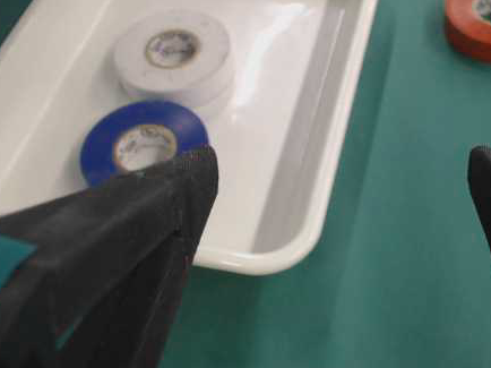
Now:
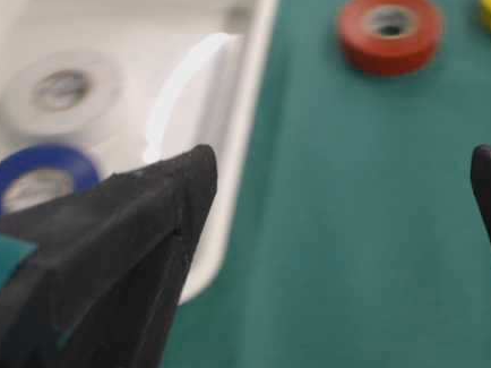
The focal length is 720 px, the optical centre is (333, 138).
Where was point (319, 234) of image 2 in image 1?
[414, 217]
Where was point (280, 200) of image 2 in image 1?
[376, 179]
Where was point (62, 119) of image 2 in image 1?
[169, 79]
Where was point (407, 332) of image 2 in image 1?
out of view
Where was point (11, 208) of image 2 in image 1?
[120, 160]
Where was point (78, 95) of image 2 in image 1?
[186, 55]
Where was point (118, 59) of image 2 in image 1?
[222, 23]
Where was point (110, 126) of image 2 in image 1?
[213, 89]
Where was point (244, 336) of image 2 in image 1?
[335, 311]
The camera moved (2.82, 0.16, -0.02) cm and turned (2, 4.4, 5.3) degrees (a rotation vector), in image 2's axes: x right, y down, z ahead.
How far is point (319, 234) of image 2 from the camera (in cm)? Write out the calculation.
Match in image 1: (414, 217)
Lens distortion: small
With the camera's turn undone = (414, 217) rotated by (-2, -4.4, -5.3) degrees = (367, 237)
Disparity in x = 367 - 319 = 48 px
Pixels from centre = 367 - 333 = 34 px
Depth = (focal length * move right - pixels from centre * move ahead) / disparity = (720 * 2.82 - 34 * (-0.02)) / 48 = (2030.4 - (-0.68)) / 48 = 2031.08 / 48 = 42.3 cm
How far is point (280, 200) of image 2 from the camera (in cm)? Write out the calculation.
Match in image 1: (376, 179)
Lens distortion: small
With the camera's turn undone = (376, 179) rotated by (-2, -4.4, -5.3) degrees = (326, 203)
Disparity in x = 326 - 280 = 46 px
Pixels from centre = 326 - 333 = -7 px
Depth = (focal length * move right - pixels from centre * move ahead) / disparity = (720 * 2.82 - (-7) * (-0.02)) / 46 = (2030.4 - 0.14) / 46 = 2030.26 / 46 = 44.1 cm
